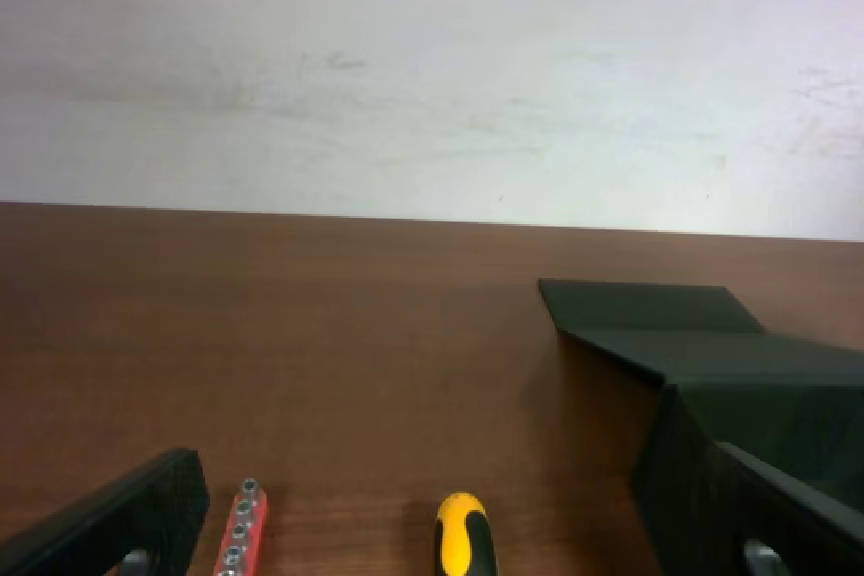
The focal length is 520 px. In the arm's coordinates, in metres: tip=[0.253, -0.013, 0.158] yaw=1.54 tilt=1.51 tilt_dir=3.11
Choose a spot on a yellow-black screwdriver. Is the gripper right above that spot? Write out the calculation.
Yellow-black screwdriver: pixel (464, 546)
Where the gripper would land: below the picture
Error right in the picture ~ 0.019 m
Error up in the picture ~ 0.081 m
Picture right, in the arm's axes = (cos(yaw), sin(yaw)) = (cos(1.54), sin(1.54)) = (0.031, 1.000)
Picture up, in the arm's axes = (-sin(yaw), cos(yaw)) = (-1.000, 0.031)
Move = error right * picture right + error up * picture up = 0.019 * (0.031, 1.000) + 0.081 * (-1.000, 0.031) = (-0.080, 0.022) m
New position = tip + move = (0.253, -0.013) + (-0.080, 0.022) = (0.173, 0.009) m
Distance to move = sqrt((-0.080)**2 + 0.022**2) = 0.083 m
Lined up (within 0.02 m)? 0.083 >= 0.02, so no
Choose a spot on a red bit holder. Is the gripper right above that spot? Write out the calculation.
Red bit holder: pixel (248, 514)
Where the gripper would land: below the picture
Error right in the picture ~ -0.087 m
Error up in the picture ~ 0.099 m
Picture right, in the arm's axes = (cos(yaw), sin(yaw)) = (cos(1.54), sin(1.54)) = (0.031, 1.000)
Picture up, in the arm's axes = (-sin(yaw), cos(yaw)) = (-1.000, 0.031)
Move = error right * picture right + error up * picture up = -0.087 * (0.031, 1.000) + 0.099 * (-1.000, 0.031) = (-0.102, -0.084) m
New position = tip + move = (0.253, -0.013) + (-0.102, -0.084) = (0.151, -0.097) m
Distance to move = sqrt((-0.102)**2 + (-0.084)**2) = 0.132 m
Lined up (within 0.02 m)? 0.132 >= 0.02, so no
